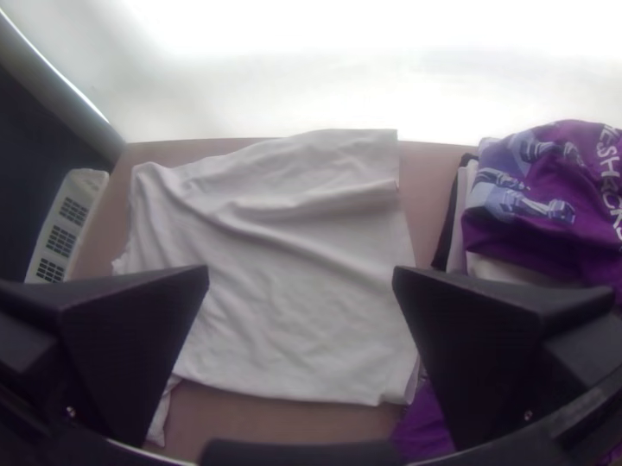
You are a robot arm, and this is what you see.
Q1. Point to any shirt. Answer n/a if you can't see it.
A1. 294,301

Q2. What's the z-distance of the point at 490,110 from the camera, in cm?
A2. 44.8

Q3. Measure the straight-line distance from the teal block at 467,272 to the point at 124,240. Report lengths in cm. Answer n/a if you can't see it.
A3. n/a

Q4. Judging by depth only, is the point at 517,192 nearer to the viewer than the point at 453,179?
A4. Yes

